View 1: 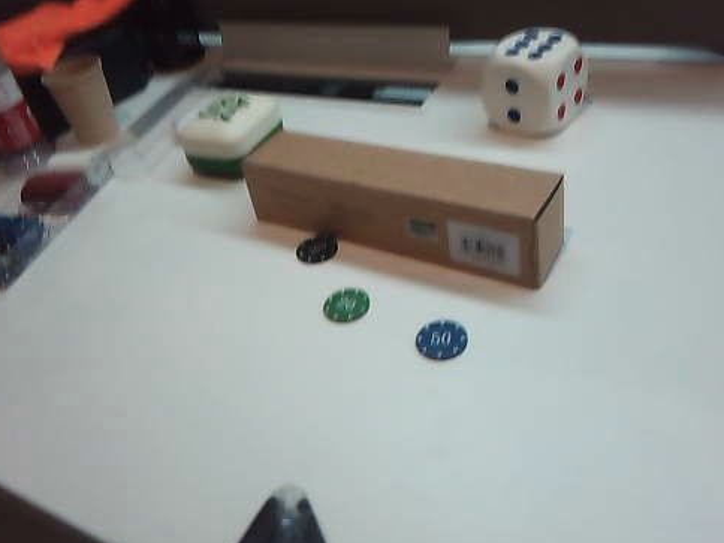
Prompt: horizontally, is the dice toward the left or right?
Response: Right.

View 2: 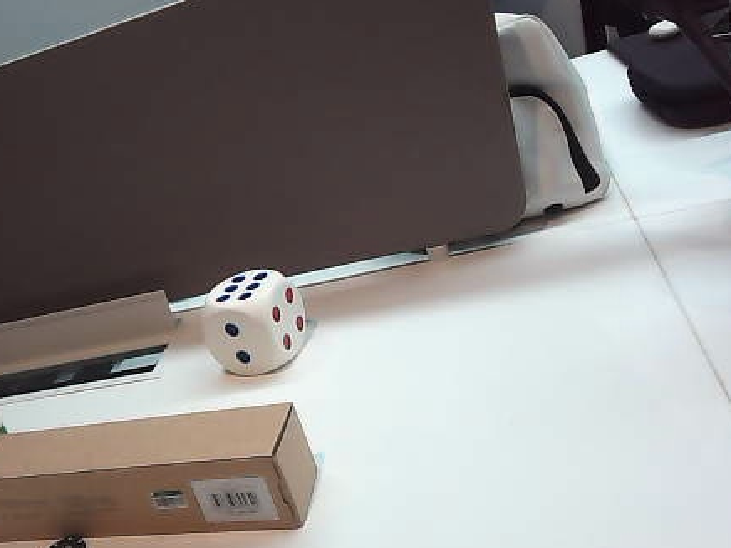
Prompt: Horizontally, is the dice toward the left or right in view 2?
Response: Left.

